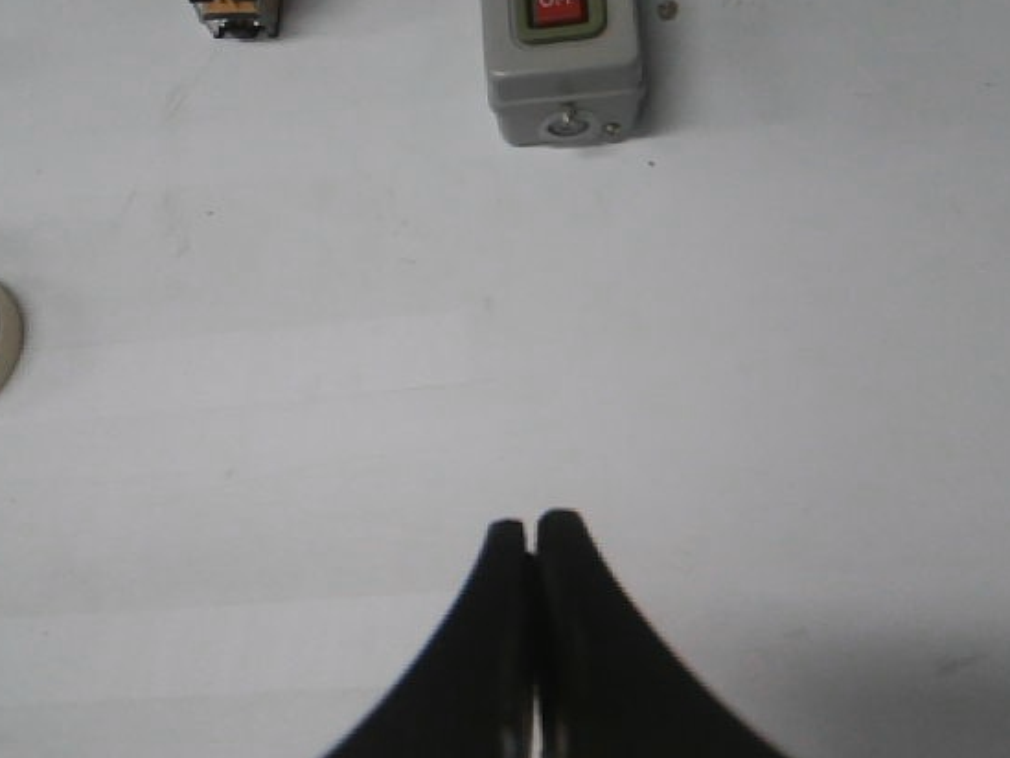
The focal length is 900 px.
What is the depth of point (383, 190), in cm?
37.4
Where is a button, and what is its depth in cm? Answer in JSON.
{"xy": [560, 2], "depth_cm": 33.3}
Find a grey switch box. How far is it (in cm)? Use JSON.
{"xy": [563, 65], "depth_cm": 32.8}
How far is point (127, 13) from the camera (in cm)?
41.2
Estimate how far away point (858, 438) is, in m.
0.325
